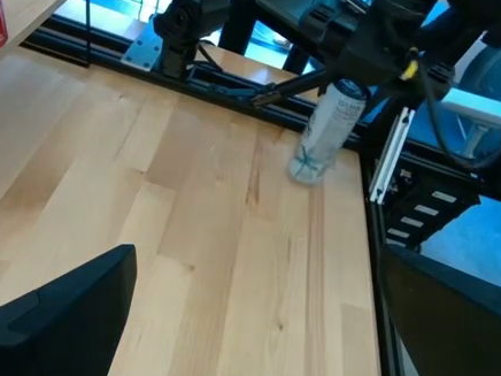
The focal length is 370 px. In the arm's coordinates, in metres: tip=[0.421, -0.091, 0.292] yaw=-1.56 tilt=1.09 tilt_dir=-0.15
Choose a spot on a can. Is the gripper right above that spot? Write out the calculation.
Can: pixel (343, 104)
Going straight down, the gripper lands: below the image
Gap right in the image ≈ 0.197 m
Gap up in the image ≈ 0.342 m
Image right, in the arm's axes = (cos(yaw), sin(yaw)) = (cos(-1.56), sin(-1.56)) = (0.011, -1.000)
Image up, in the arm's axes = (-sin(yaw), cos(yaw)) = (1.000, 0.011)
Move = gap right · image right + gap up · image up = 0.197 · (0.011, -1.000) + 0.342 · (1.000, 0.011) = (0.344, -0.193) m
New position = tip + move = (0.421, -0.091) + (0.344, -0.193) = (0.765, -0.284) m
Distance to move = √(0.344² + (-0.193)²) = 0.394 m
Lined up (within 0.02 m)? 0.394 ≥ 0.02, so no
